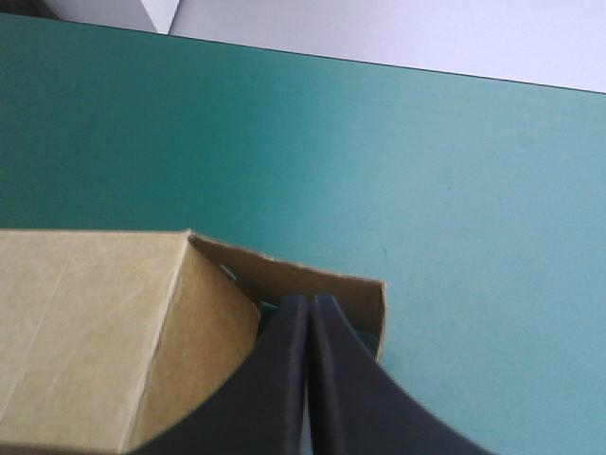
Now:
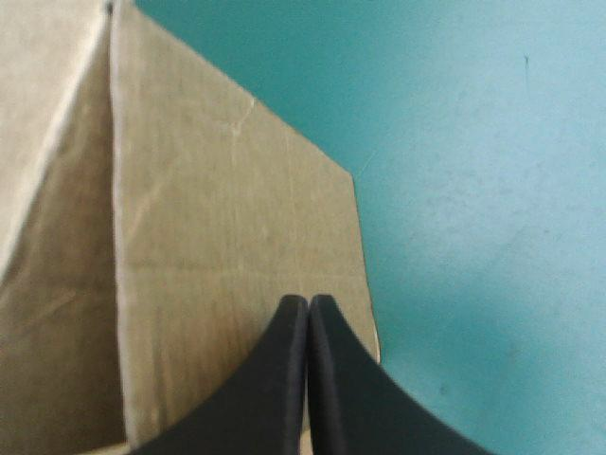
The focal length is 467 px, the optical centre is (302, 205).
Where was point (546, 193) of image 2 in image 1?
[397, 321]
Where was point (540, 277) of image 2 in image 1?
[400, 371]
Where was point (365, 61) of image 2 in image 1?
[287, 245]
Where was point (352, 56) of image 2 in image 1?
[279, 242]
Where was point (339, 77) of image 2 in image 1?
[272, 254]
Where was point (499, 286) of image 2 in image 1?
hidden
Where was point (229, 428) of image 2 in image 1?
on the gripper
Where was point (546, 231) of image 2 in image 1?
[400, 343]
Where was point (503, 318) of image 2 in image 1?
hidden
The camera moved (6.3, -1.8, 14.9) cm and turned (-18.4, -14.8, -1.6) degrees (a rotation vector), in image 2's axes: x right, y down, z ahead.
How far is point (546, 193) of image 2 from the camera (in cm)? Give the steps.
Match in image 1: (397, 321)
Lens distortion: small
With the camera's turn undone = (397, 321) rotated by (18.4, 14.8, 1.6) degrees = (527, 176)
Parallax in x = 527 - 546 = -19 px
Pixels from centre = 527 - 302 = 225 px
Depth = (focal length * move right - pixels from centre * move ahead) / parallax = (467 * 6.3 - 225 * 14.9) / (-19) = (2942.1 - 3352.5) / (-19) = -410.4 / (-19) = 21.6 cm
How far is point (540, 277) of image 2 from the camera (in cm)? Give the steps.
Match in image 1: (400, 371)
Lens distortion: small
With the camera's turn undone = (400, 371) rotated by (18.4, 14.8, 1.6) degrees = (523, 226)
Parallax in y = 226 - 277 = -51 px
Pixels from centre = 226 - 205 = 21 px
Depth = (focal length * move down - pixels from centre * move ahead) / parallax = (467 * (-1.8) - 21 * 14.9) / (-51) = (-840.6 - 312.9) / (-51) = -1153.5 / (-51) = 22.6 cm
